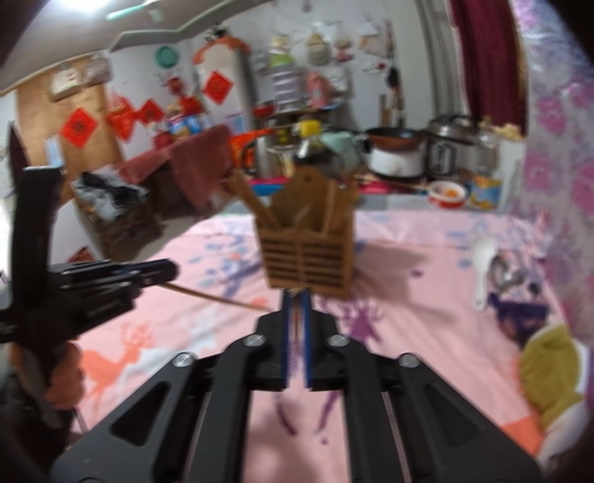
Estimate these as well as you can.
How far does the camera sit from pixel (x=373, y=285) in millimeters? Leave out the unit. 362
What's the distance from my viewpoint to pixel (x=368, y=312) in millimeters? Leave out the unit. 315
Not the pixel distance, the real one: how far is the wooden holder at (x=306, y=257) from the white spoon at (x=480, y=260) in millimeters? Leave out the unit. 344
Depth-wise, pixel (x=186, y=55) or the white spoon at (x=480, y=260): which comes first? white spoon at (x=480, y=260)
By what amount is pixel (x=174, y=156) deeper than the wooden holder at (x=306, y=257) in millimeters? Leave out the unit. 1141
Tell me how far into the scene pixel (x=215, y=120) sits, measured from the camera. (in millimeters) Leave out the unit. 2314
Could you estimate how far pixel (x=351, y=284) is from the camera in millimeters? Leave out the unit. 370
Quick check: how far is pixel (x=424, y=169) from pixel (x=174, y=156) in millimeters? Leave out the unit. 1649
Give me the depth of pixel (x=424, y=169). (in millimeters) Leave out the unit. 780
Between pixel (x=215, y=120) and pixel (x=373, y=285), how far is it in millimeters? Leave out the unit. 2671
